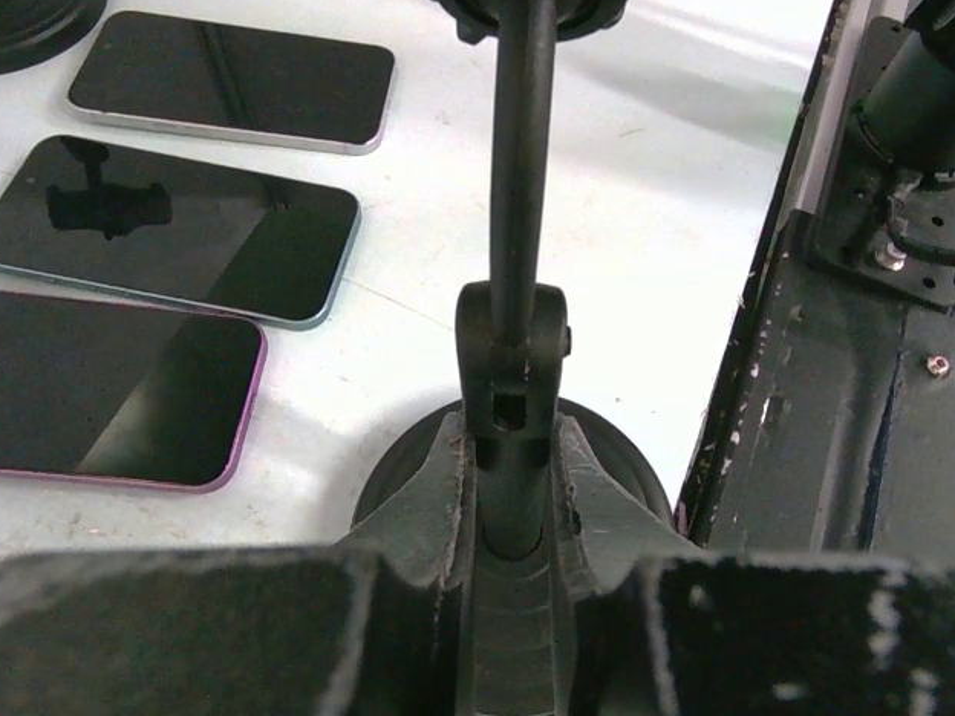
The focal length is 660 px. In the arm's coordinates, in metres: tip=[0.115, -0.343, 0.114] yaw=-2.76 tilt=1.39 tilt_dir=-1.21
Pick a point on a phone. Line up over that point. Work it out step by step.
Phone: at (52, 387)
Spot straight below the gripper: (521, 428)
Gap right in the picture ~ -0.167 m
Gap up in the picture ~ 0.050 m
Picture right, in the arm's axes = (cos(yaw), sin(yaw)) = (cos(-2.76), sin(-2.76)) = (-0.928, -0.372)
Picture up, in the arm's axes = (-sin(yaw), cos(yaw)) = (0.372, -0.928)
Move = gap right * picture right + gap up * picture up = -0.167 * (-0.928, -0.372) + 0.050 * (0.372, -0.928) = (0.174, 0.016) m
Goal = tip + move = (0.115, -0.343) + (0.174, 0.016) = (0.289, -0.327) m
Distance to move = sqrt(0.174**2 + 0.016**2) = 0.175 m
Lined up already (within 0.02 m)? 0.175 >= 0.02, so no
